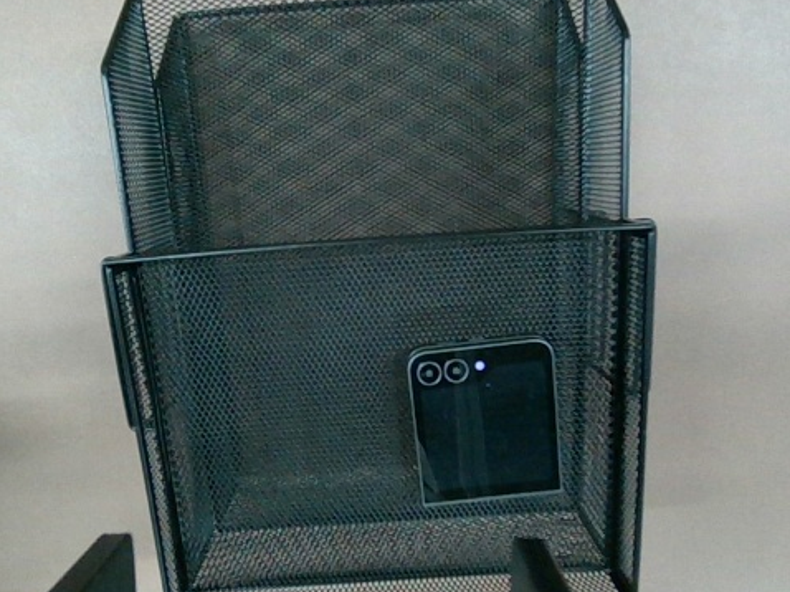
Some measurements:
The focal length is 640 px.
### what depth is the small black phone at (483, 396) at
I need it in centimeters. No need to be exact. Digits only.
32

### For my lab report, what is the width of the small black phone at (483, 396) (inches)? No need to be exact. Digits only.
3

